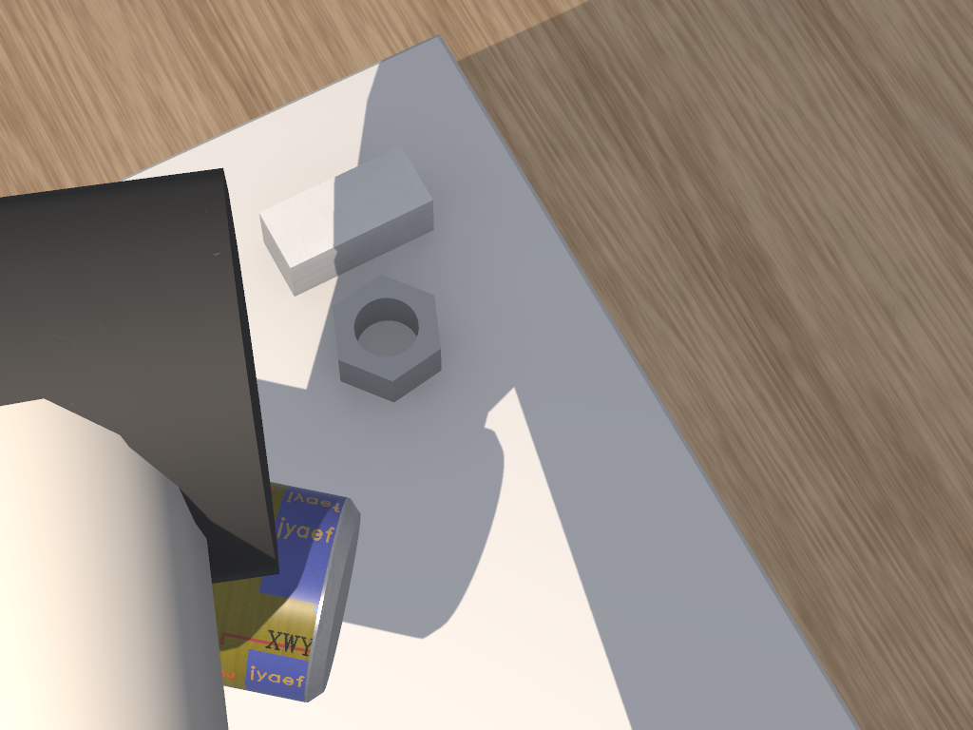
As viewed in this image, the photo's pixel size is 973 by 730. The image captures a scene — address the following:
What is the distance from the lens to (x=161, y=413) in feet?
1.813

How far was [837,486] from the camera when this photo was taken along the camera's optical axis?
183.6 cm

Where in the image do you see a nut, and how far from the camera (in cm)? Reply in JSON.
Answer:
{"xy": [384, 307], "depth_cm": 103.3}

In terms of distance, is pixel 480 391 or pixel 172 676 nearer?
pixel 172 676

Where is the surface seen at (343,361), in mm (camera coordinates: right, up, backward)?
(-53, 1, -1015)

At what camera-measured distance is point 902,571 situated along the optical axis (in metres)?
1.812

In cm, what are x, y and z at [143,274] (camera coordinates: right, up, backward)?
(-7.0, 1.9, -55.8)

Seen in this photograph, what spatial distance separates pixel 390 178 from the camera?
1.040 m

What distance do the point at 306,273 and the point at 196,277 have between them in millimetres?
478

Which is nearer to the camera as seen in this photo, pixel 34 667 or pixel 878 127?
pixel 34 667

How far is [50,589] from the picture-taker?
52.1cm

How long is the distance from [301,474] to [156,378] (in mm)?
468

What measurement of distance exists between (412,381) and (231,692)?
13.5cm

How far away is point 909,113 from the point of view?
1951 mm

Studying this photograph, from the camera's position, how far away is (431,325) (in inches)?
40.19

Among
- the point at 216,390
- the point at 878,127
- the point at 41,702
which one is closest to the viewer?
the point at 41,702

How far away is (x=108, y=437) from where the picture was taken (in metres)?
0.551

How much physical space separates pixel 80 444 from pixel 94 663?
0.174ft
